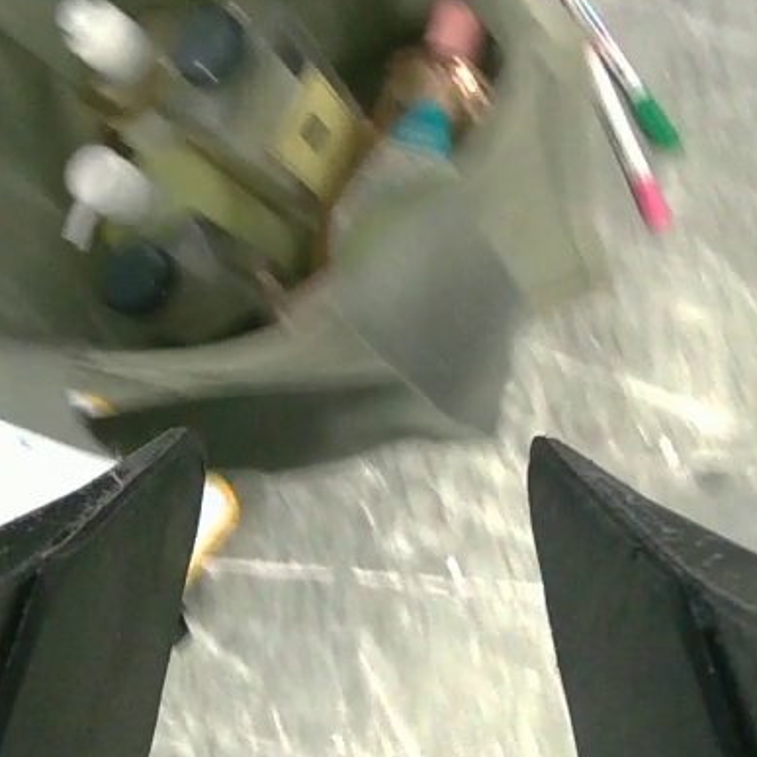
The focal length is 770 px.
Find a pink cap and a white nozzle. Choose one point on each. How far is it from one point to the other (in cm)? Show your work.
Pink cap: pixel (454, 32), depth ≈ 45.9 cm
White nozzle: pixel (102, 36), depth ≈ 36.2 cm
Difference in the image plane ≈ 18.3 cm
Depth difference = 45.9 - 36.2 = 9.7 cm
Distance = √(difference in the image plane² + depth difference²) = √(18.3² + 9.7²) = 20.7 cm
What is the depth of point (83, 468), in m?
0.46
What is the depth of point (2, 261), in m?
0.31
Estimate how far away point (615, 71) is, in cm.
46.5
